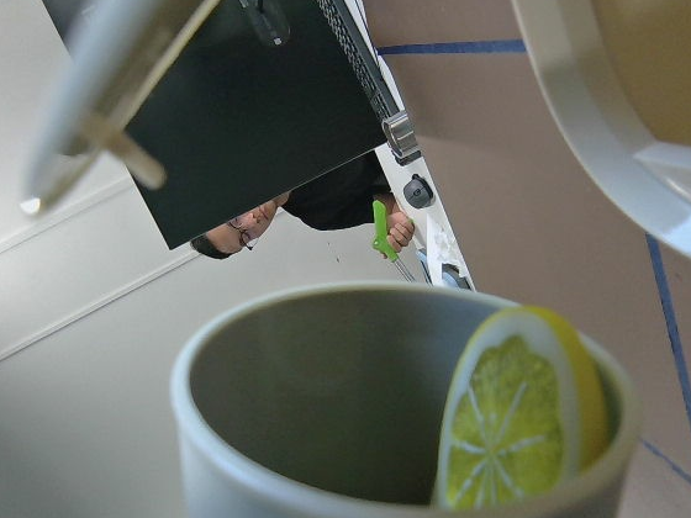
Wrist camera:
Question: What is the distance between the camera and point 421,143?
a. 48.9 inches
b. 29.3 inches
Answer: b. 29.3 inches

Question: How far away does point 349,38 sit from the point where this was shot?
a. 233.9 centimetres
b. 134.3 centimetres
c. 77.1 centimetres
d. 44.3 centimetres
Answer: c. 77.1 centimetres

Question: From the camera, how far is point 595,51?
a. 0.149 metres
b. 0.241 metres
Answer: a. 0.149 metres

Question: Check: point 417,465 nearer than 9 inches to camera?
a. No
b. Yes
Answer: b. Yes

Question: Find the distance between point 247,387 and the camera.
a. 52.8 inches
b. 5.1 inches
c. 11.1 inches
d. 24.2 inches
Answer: b. 5.1 inches

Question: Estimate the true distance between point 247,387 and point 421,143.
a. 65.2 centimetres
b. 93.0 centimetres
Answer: a. 65.2 centimetres

